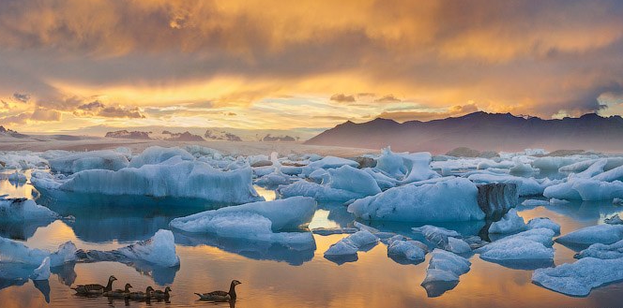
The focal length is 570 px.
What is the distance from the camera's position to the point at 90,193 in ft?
53.3

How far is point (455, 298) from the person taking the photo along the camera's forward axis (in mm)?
7188

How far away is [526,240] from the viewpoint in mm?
9965

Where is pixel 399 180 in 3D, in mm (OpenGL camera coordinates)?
(3794, -1140, -24504)

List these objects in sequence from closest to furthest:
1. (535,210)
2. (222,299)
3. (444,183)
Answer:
(222,299), (444,183), (535,210)

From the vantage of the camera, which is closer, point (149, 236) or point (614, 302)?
point (614, 302)

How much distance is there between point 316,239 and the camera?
11459 millimetres

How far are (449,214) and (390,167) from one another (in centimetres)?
1291

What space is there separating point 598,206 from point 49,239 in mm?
16071

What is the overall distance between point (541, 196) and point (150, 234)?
15.3m

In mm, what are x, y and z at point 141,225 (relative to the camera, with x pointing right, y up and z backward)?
(-3957, -1659, -13120)

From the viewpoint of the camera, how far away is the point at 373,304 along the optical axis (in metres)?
6.96

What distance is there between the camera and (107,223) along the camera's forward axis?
13358 mm

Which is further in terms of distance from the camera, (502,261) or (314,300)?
(502,261)

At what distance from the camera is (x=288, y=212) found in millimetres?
11925

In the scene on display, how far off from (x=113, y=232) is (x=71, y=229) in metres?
1.02

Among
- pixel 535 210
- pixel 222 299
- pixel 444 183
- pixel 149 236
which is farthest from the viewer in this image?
pixel 535 210

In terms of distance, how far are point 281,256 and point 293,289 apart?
2.19 meters

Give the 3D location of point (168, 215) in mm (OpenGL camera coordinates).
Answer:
(-3739, -1620, -14762)

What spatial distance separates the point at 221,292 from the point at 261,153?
55054 millimetres

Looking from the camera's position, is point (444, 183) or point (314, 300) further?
point (444, 183)

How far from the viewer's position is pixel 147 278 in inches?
309

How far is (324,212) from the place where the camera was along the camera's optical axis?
53.2 feet
